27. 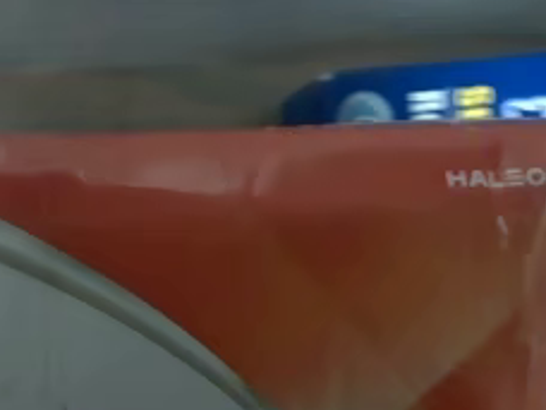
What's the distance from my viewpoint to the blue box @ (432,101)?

13.7 cm

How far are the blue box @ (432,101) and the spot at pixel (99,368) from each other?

9.3 cm

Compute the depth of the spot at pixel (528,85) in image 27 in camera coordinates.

14.1 cm

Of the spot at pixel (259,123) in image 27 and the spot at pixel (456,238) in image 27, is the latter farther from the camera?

no

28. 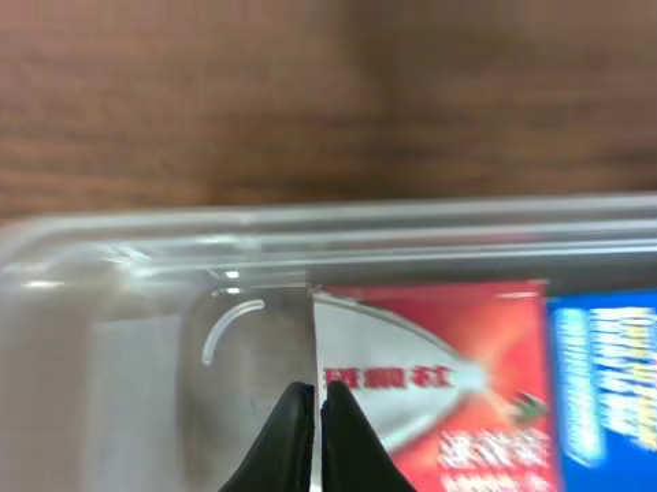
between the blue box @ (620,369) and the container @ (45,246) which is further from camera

the container

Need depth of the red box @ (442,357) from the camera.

12.8 cm

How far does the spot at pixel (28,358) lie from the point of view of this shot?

16.3 cm

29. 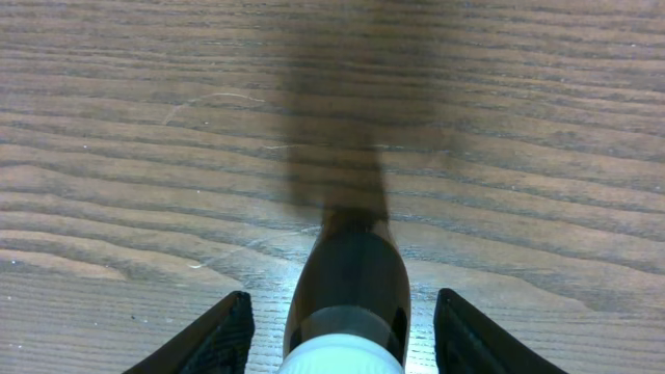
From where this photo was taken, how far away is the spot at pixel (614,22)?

14.0 cm

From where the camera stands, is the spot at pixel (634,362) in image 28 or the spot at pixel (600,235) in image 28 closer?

the spot at pixel (634,362) in image 28

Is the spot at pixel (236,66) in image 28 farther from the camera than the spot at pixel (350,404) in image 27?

yes

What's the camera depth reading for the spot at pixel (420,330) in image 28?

12.9 cm

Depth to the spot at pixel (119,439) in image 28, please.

16.1 cm

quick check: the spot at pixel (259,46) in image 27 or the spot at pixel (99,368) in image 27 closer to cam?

the spot at pixel (99,368) in image 27

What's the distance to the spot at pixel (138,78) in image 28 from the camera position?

17.5 cm

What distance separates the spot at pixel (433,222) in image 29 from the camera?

15.4 cm

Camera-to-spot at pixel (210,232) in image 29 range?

16.2 cm

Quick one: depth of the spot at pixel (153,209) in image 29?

16.3 cm

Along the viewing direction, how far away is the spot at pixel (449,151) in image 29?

15.0 cm

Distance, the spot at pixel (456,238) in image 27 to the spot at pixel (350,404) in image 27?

1.5 cm

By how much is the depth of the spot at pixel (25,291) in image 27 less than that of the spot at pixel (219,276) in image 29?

10.7 cm

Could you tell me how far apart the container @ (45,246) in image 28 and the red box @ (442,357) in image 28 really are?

15.1 cm

